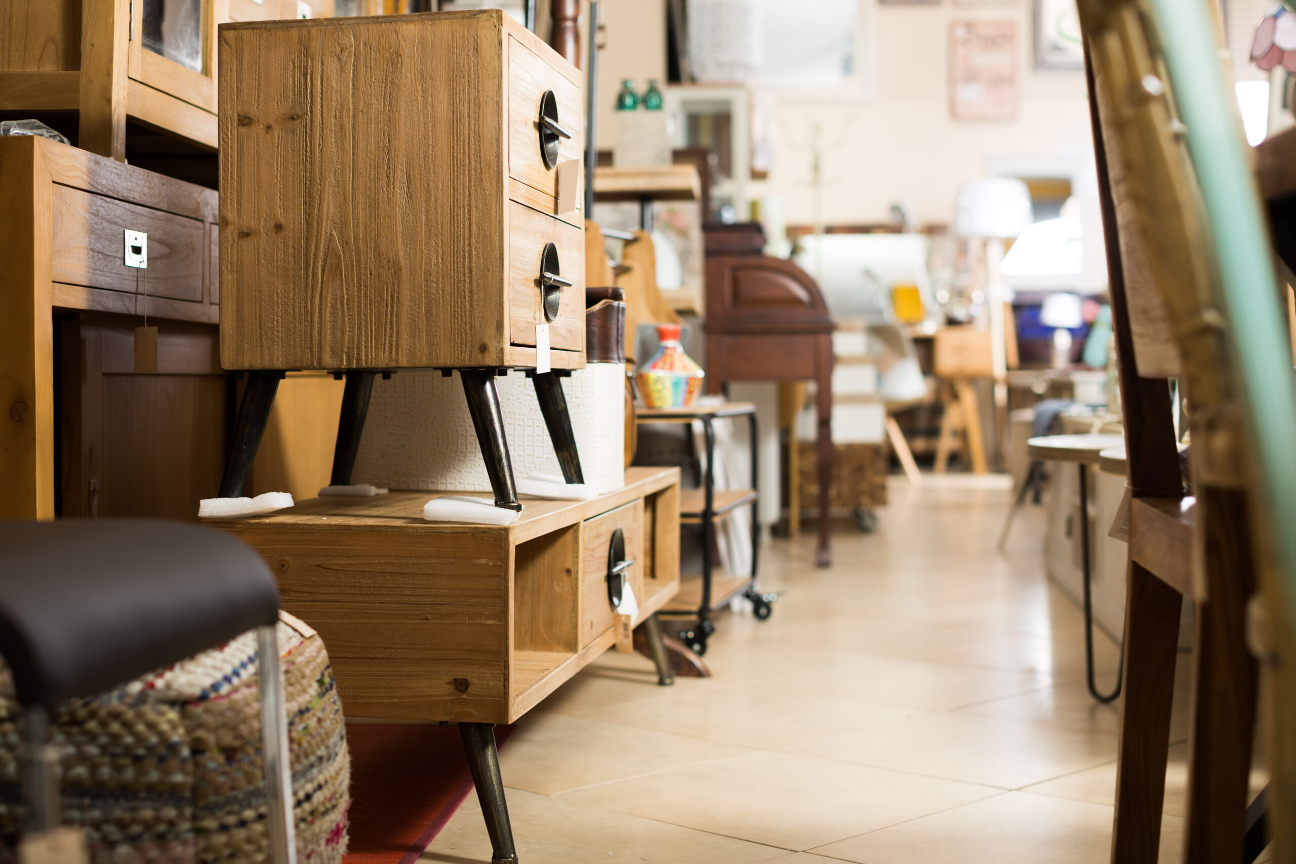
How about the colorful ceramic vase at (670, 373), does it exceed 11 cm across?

yes

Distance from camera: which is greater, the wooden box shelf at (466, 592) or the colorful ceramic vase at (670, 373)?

That would be the colorful ceramic vase.

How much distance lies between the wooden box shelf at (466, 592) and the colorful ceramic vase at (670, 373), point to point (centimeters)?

Looks like 131.8 cm.

